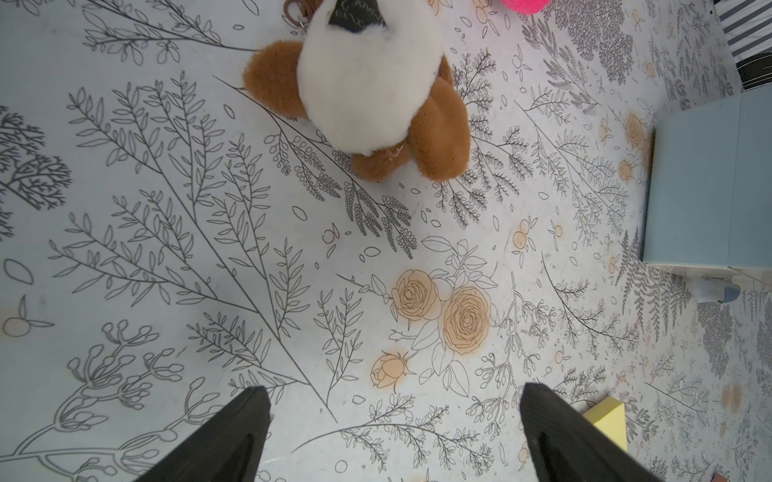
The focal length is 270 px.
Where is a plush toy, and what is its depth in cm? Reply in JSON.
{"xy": [366, 77], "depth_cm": 10.3}
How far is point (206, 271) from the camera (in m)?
0.111
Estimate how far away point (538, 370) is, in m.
0.193
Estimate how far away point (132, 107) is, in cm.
10.1
